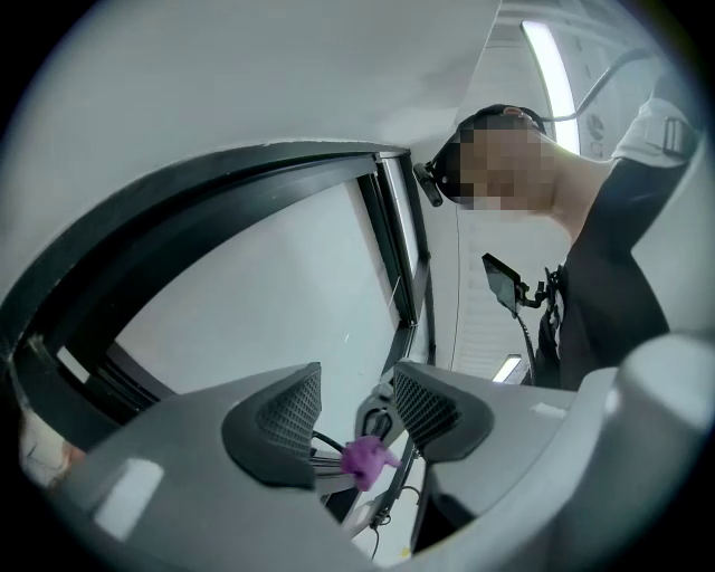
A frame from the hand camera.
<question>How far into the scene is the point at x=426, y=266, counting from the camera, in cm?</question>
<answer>Around 141.4 centimeters</answer>
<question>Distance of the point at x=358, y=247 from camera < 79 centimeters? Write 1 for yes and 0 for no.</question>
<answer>1</answer>
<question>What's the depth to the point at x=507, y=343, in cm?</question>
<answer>Around 213.9 centimeters</answer>
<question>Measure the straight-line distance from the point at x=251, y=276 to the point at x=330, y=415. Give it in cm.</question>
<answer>Around 43.8 centimeters</answer>
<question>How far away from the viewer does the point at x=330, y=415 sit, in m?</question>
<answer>Around 0.417 meters</answer>
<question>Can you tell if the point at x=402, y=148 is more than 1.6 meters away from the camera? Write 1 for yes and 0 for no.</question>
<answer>0</answer>
